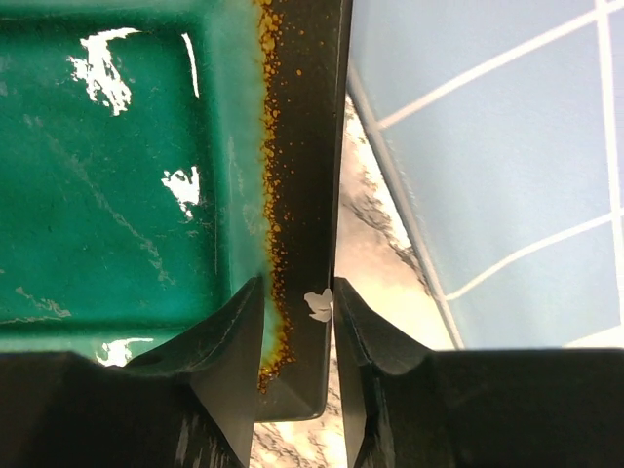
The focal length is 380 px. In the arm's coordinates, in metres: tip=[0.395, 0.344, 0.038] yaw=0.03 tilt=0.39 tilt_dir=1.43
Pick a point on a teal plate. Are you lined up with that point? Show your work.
Teal plate: pixel (141, 205)
Spot straight below the gripper: (298, 277)
Offset right in the picture ≈ -0.057 m
Offset up in the picture ≈ 0.032 m
Picture right, in the arm's axes = (cos(yaw), sin(yaw)) = (cos(0.03), sin(0.03)) = (1.000, 0.030)
Picture up, in the arm's axes = (-sin(yaw), cos(yaw)) = (-0.030, 1.000)
Move = offset right × picture right + offset up × picture up = -0.057 × (1.000, 0.030) + 0.032 × (-0.030, 1.000) = (-0.058, 0.030) m
New position = tip + move = (0.395, 0.344) + (-0.058, 0.030) = (0.337, 0.374) m
Distance to move = √((-0.058)² + 0.030²) = 0.065 m
Lined up (within 0.02 m)? 0.065 ≥ 0.02, so no
